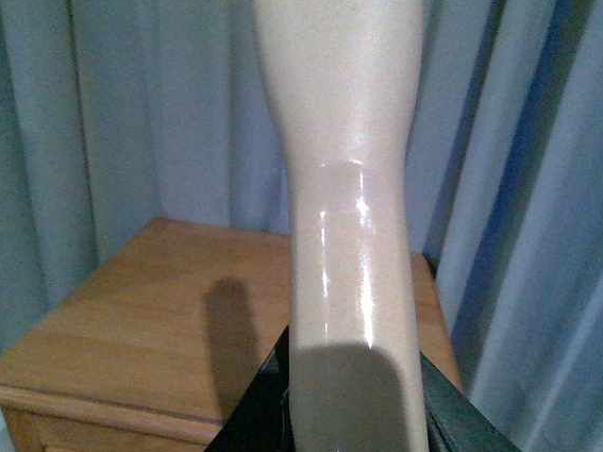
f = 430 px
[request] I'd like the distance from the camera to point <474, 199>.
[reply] roughly 60.8 cm
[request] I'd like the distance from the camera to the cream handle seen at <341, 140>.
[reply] roughly 8.0 cm
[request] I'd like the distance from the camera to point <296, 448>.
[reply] roughly 6.6 cm
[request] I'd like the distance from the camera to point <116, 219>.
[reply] roughly 73.5 cm
